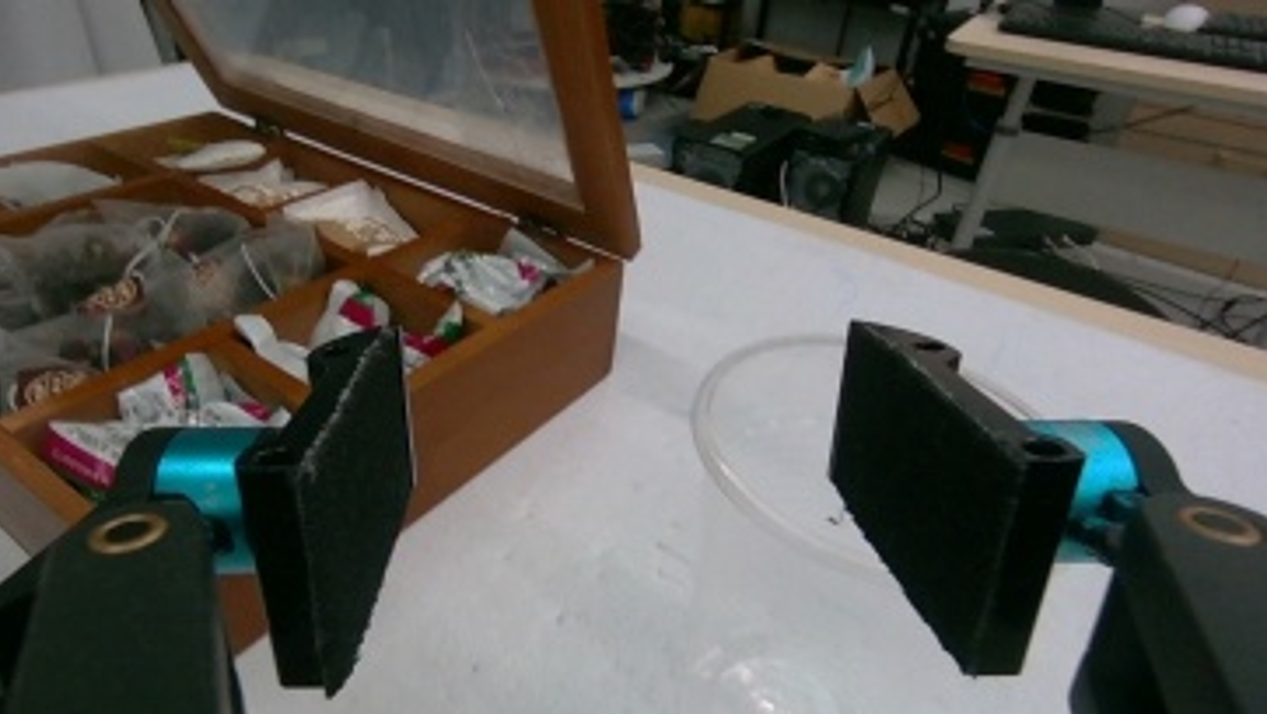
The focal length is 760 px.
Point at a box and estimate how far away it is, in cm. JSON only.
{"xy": [778, 78], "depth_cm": 231.5}
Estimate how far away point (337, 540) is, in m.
0.083
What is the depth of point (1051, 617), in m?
0.226
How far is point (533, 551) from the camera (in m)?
0.237
